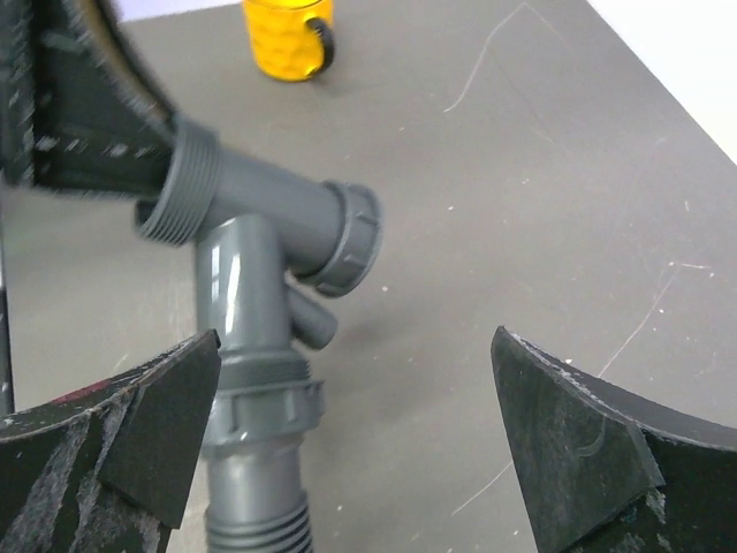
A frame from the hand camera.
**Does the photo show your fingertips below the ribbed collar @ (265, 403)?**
No.

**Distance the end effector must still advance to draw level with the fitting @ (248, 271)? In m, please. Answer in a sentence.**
Along where the gripper points, the separation between its tips and the fitting @ (248, 271) is 0.049m.

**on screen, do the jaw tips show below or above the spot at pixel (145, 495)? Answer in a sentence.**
The jaw tips appear above the spot at pixel (145, 495) in the photo.

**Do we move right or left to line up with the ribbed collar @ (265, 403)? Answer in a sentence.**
Relative to the end effector, the ribbed collar @ (265, 403) falls on the left.

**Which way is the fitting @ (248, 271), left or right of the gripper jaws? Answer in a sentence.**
Aligning the TCP with the fitting @ (248, 271) requires a shift to the left.

